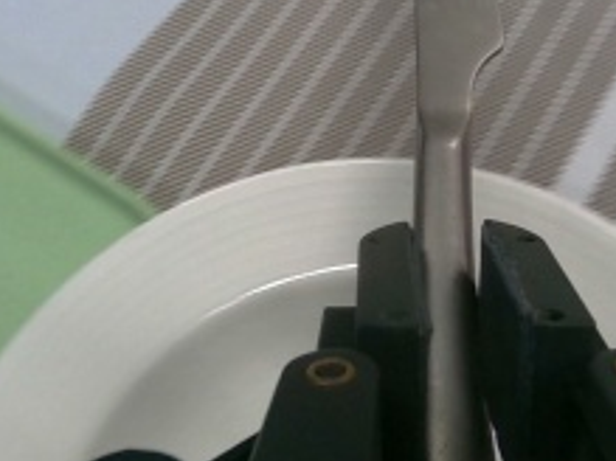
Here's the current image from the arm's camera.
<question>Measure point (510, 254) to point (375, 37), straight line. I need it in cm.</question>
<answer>Just about 14.2 cm.</answer>
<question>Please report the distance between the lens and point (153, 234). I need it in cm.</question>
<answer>Estimated at 16.7 cm.</answer>
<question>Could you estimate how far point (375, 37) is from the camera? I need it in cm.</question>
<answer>About 21.2 cm.</answer>
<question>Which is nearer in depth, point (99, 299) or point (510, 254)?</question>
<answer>Point (510, 254), it seems.</answer>
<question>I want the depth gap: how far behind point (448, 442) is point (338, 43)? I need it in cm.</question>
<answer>Close to 13.1 cm.</answer>
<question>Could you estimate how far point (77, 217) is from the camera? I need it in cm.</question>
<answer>Roughly 21.3 cm.</answer>
